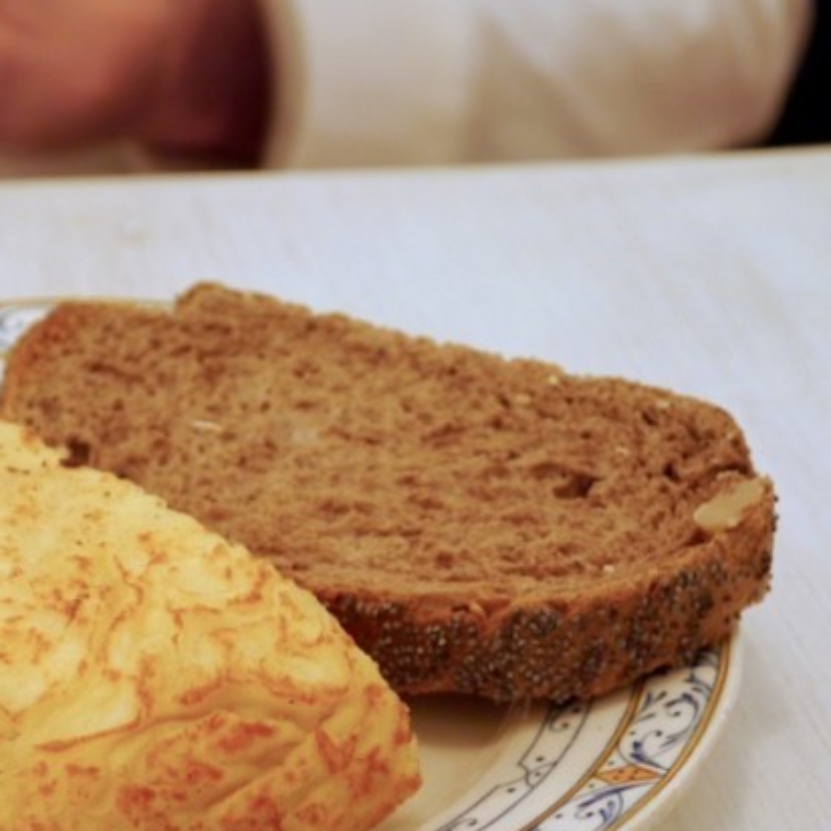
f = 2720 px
Question: How long do you think the rye bread slice near (418, 485) is?
[A] 12.5 cm [B] 24.0 cm
Answer: [A]

Question: How much distance separates the camera from the rye bread slice near (418, 485)?
[A] 43.2 cm [B] 24.1 cm
Answer: [A]

